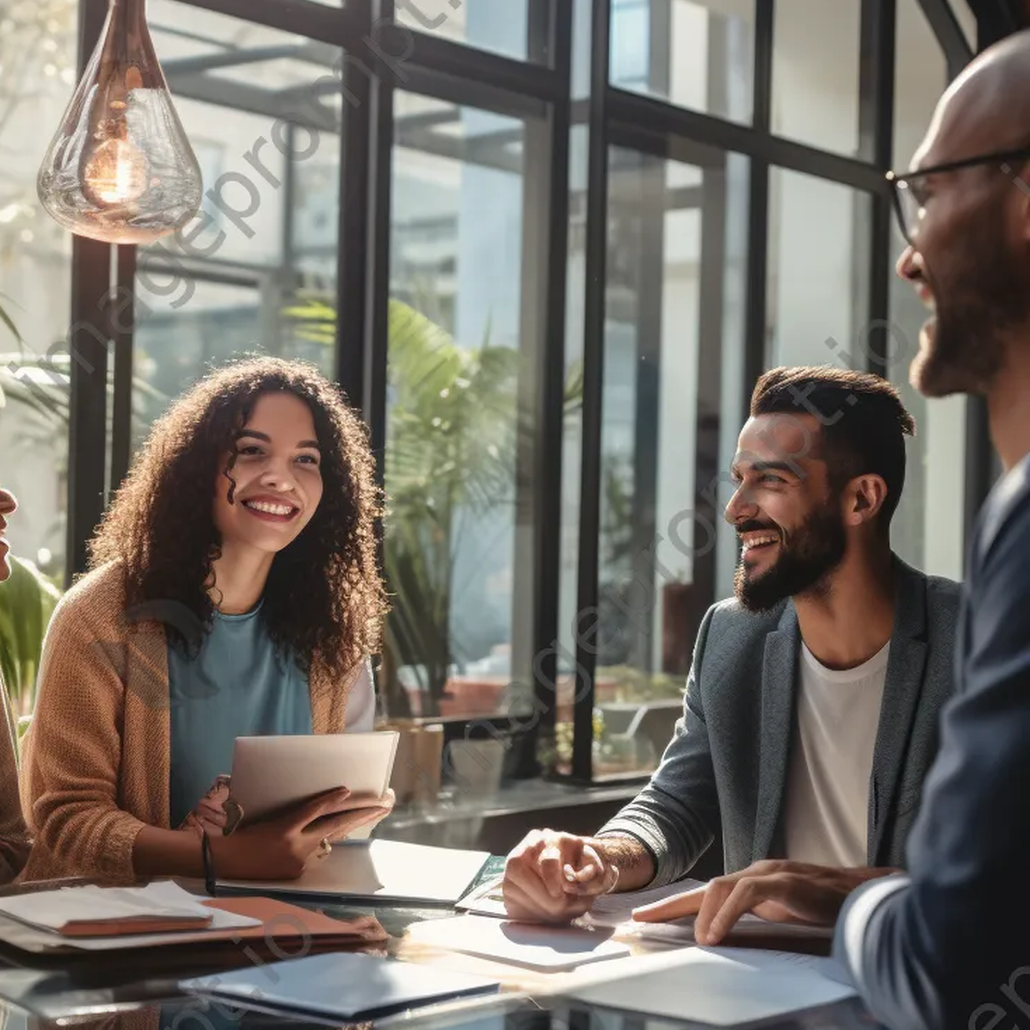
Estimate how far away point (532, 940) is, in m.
1.79
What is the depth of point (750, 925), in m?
1.85
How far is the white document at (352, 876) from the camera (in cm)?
218.4
